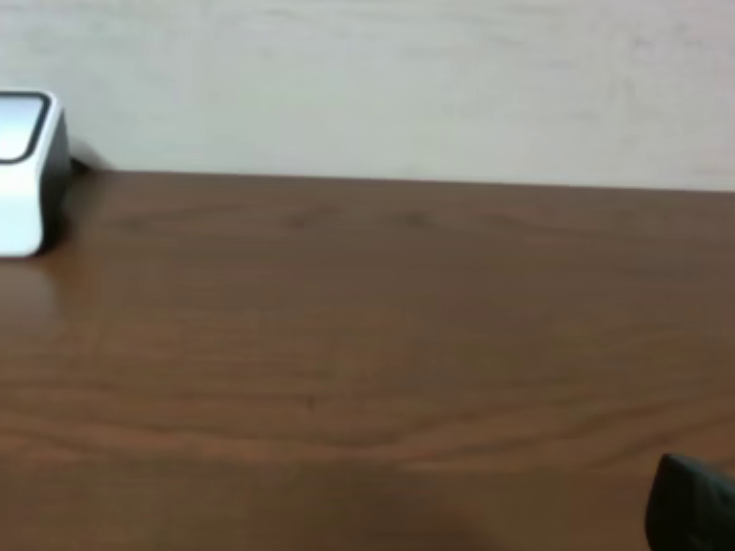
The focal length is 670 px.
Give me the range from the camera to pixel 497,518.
From the lens, pixel 497,518 is about 11.8 in away.
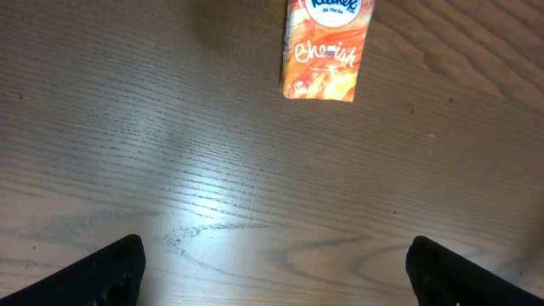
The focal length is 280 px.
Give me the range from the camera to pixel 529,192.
From the lens, pixel 529,192 is about 13.1 in away.
